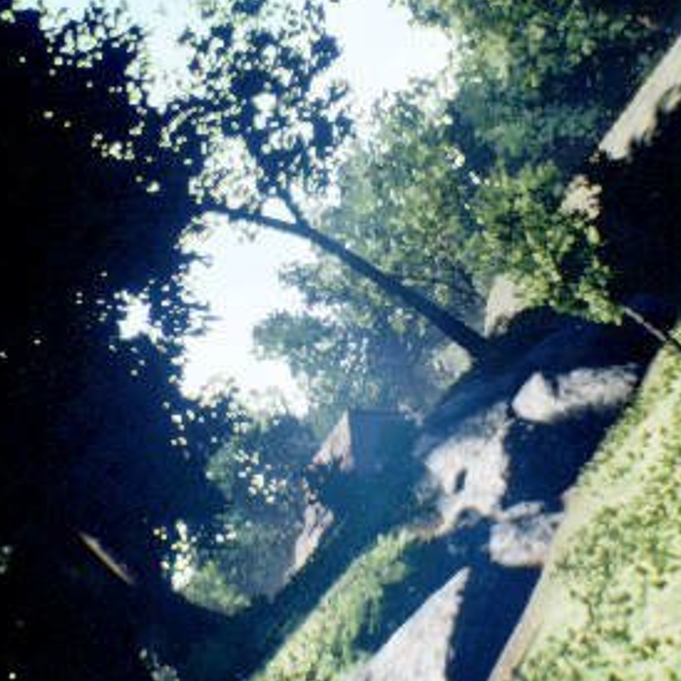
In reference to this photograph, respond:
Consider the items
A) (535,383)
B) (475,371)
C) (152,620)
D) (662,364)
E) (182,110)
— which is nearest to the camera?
(662,364)

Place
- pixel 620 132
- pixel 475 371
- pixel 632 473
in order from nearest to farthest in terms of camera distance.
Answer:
1. pixel 632 473
2. pixel 475 371
3. pixel 620 132

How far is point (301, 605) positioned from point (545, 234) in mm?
10606

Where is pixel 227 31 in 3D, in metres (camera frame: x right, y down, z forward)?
(-4.66, -12.84, 32.28)

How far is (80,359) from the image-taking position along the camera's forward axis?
31066mm

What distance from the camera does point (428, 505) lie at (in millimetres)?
17830

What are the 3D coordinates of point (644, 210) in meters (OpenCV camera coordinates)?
(12.03, -5.22, 31.12)

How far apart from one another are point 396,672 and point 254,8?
2689cm

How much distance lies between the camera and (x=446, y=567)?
582 inches

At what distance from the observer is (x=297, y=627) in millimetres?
18197

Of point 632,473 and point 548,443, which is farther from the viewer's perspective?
point 548,443

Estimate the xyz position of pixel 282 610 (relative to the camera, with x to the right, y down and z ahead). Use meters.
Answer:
(-1.55, 7.10, 21.49)

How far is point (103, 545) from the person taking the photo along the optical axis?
24.9 meters

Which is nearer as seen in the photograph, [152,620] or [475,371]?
[475,371]

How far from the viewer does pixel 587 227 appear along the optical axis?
14964 millimetres

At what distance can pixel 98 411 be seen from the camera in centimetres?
3392

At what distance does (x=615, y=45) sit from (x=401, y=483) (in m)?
70.0

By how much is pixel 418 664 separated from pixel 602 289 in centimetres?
707

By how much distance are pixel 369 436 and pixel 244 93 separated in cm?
4838

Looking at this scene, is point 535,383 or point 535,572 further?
point 535,383

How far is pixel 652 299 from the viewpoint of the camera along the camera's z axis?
71.2ft

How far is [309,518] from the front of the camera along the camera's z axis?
3101 inches

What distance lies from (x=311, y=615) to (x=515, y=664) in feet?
25.6
